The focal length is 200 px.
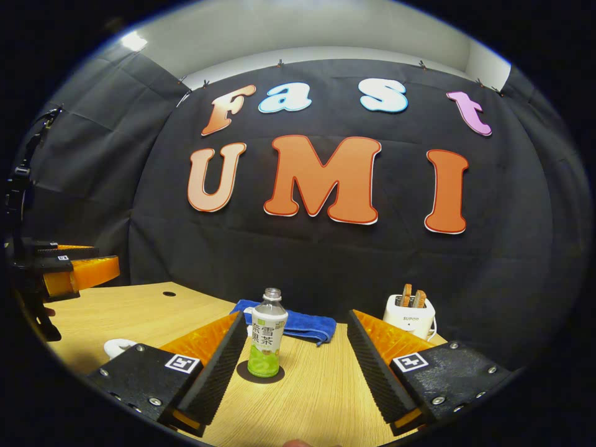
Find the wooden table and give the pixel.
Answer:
(305, 397)

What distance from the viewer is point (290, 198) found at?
60.9 cm

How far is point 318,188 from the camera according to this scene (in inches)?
22.97

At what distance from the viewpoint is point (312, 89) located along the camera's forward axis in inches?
25.31

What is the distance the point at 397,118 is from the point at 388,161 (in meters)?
0.202

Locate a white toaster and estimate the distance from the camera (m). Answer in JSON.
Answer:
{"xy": [410, 313], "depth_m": 0.332}

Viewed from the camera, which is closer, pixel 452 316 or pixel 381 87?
pixel 452 316

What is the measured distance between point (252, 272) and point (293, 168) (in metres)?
0.410

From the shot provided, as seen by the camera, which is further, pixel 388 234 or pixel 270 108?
pixel 270 108

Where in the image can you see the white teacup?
[120, 346]

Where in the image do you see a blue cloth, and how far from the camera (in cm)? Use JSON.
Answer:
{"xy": [293, 323], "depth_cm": 49.9}

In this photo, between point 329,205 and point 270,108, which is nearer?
point 329,205

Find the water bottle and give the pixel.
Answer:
(266, 336)

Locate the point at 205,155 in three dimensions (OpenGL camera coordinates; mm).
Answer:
(-398, 335, -751)

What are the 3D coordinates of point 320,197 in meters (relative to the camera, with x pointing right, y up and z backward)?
(0.065, 0.088, -0.581)

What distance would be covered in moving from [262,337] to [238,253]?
438mm

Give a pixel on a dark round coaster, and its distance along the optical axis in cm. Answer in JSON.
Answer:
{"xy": [274, 379], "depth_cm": 27.3}

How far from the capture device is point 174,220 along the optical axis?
2.523 ft

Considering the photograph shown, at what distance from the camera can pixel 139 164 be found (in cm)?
77.8

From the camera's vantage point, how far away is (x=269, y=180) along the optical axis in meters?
0.639

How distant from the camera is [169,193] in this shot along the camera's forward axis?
790 mm

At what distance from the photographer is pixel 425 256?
48.3 cm

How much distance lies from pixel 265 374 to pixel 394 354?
1.048 ft
